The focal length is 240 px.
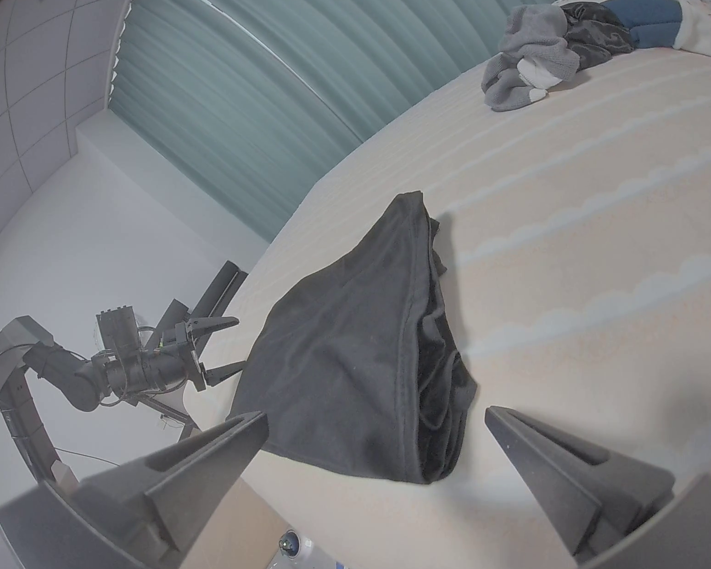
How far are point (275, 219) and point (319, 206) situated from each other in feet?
5.82

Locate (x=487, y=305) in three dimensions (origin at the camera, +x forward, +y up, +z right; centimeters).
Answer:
(13.7, -1.3, 8.3)

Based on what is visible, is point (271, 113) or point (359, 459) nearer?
point (359, 459)

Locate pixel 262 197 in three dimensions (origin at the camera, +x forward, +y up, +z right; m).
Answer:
(2.176, 0.846, -0.907)

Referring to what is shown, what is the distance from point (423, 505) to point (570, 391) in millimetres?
89

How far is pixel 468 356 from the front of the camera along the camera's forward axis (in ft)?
0.41

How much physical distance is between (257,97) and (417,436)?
6.832 feet

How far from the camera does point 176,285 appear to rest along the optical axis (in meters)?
2.12

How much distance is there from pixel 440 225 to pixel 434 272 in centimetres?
8.8

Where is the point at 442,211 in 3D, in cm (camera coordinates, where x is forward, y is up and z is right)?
(23.7, 7.7, 9.1)

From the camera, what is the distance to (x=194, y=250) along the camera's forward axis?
2.31m

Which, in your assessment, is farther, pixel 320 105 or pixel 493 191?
pixel 320 105

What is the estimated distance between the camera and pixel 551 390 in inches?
3.20

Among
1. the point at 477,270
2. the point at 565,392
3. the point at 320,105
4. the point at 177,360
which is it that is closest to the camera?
the point at 565,392

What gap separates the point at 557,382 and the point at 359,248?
0.718 ft

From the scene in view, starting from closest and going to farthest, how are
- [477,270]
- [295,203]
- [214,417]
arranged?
[477,270] < [214,417] < [295,203]

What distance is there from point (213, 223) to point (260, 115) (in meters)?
1.24

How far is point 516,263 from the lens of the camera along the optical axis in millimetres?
137

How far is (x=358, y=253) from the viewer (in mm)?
262

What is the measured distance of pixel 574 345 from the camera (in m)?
0.08

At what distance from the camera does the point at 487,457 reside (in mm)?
84

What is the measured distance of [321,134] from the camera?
1.56 m
